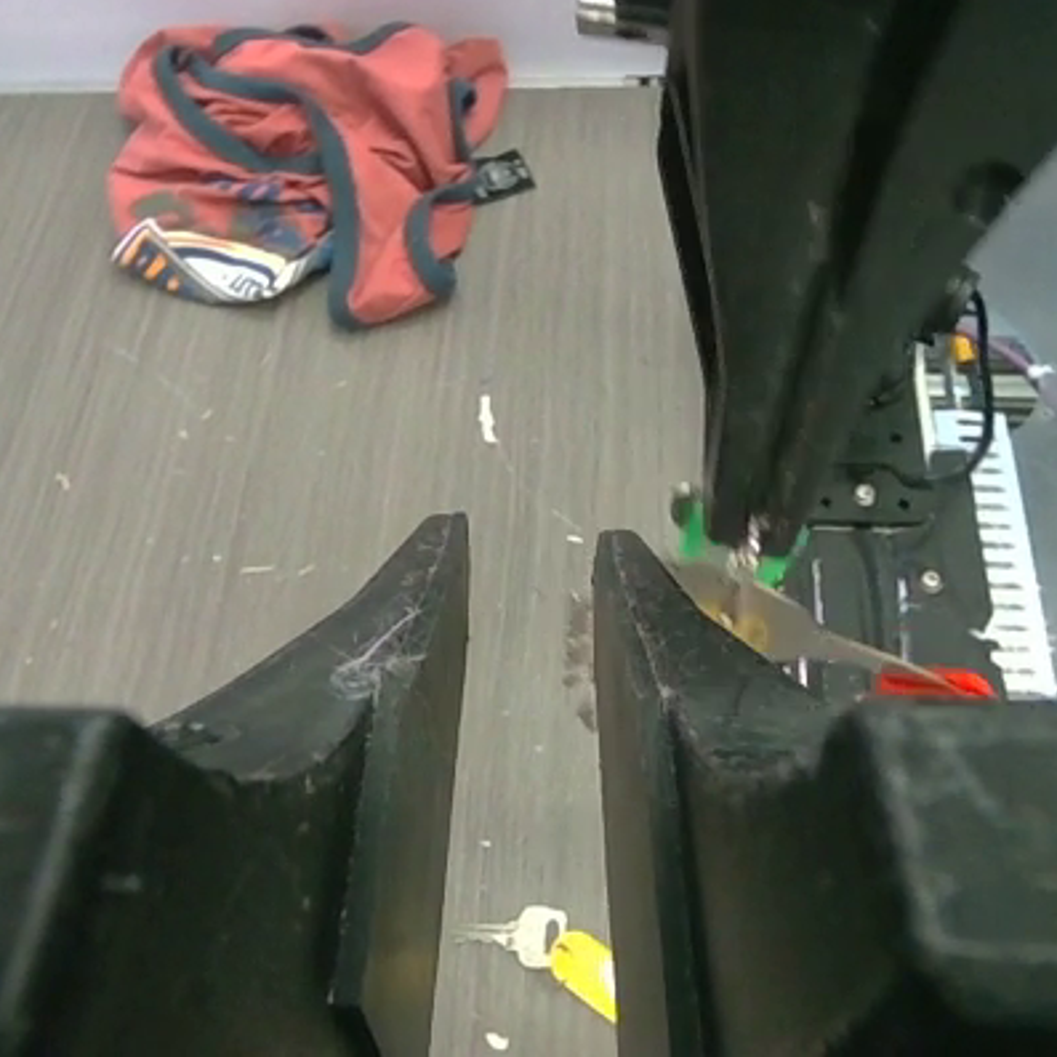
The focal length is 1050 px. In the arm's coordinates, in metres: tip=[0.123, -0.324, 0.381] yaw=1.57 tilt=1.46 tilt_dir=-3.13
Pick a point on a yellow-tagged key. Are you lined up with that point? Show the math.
Yellow-tagged key: pixel (579, 962)
Spot straight below the gripper: (616, 915)
Offset right in the image ≈ -0.016 m
Offset up in the image ≈ -0.019 m
Image right, in the arm's axes = (cos(yaw), sin(yaw)) = (cos(1.57), sin(1.57)) = (0.001, 1.000)
Image up, in the arm's axes = (-sin(yaw), cos(yaw)) = (-1.000, 0.001)
Move = offset right * image right + offset up * image up = -0.016 * (0.001, 1.000) + (-0.019) * (-1.000, 0.001) = (0.019, -0.016) m
Target = tip + move = (0.123, -0.324) + (0.019, -0.016) = (0.142, -0.340) m
Length of the move = sqrt(0.019^2 + (-0.016)^2) = 0.025 m
Lined up (within 0.02 m)? 0.025 >= 0.02, so no
